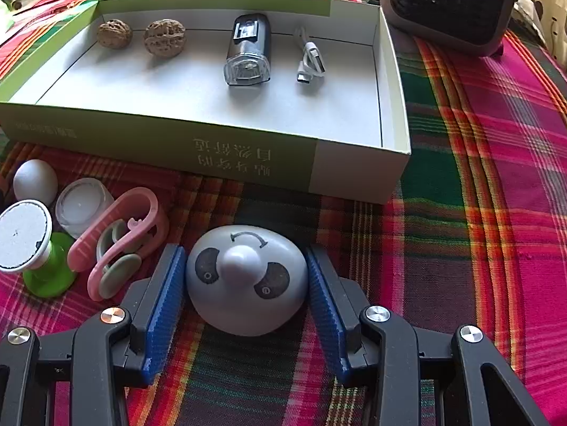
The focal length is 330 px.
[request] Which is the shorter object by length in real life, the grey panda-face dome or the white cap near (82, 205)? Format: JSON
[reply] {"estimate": "white cap"}
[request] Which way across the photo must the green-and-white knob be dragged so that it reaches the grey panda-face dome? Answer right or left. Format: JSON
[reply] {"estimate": "right"}
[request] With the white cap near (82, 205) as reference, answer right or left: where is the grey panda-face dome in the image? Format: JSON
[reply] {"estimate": "right"}
